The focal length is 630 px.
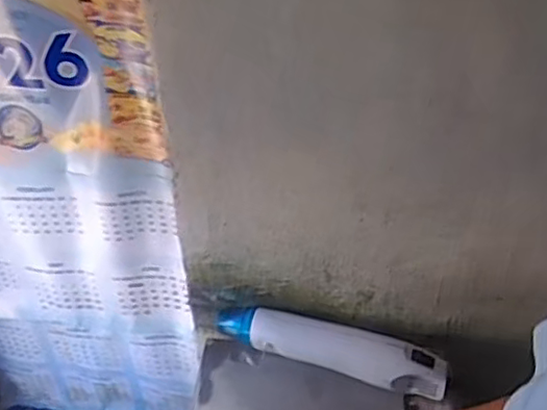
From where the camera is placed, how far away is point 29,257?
0.712 metres

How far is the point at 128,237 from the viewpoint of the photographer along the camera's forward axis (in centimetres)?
67.4

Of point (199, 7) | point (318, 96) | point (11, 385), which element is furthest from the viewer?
point (11, 385)

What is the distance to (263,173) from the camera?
22.17 inches

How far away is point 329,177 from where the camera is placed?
1.861 feet

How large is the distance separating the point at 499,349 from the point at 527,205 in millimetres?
175

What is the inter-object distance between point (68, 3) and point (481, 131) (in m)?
0.363

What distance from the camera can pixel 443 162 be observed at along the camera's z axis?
0.556 m

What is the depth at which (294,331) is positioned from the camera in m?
0.624

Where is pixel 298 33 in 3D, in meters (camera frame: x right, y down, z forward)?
(0.019, -0.130, 0.477)

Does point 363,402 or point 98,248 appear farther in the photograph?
point 98,248

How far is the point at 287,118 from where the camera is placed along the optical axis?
1.748 feet

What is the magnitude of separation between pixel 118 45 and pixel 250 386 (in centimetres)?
35.2

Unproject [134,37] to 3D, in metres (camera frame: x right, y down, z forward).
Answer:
(-0.120, -0.145, 0.532)

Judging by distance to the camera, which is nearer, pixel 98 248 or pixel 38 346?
pixel 98 248

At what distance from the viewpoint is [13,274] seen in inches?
28.70

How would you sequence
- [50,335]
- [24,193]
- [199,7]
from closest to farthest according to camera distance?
[199,7]
[24,193]
[50,335]

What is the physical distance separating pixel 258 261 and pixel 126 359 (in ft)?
0.967

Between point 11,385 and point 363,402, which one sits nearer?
point 363,402

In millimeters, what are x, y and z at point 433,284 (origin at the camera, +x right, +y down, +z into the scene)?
(151, 75, 623)

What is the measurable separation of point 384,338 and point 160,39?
34.9cm

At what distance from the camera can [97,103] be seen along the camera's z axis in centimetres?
58.4

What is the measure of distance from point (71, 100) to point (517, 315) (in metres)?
0.476
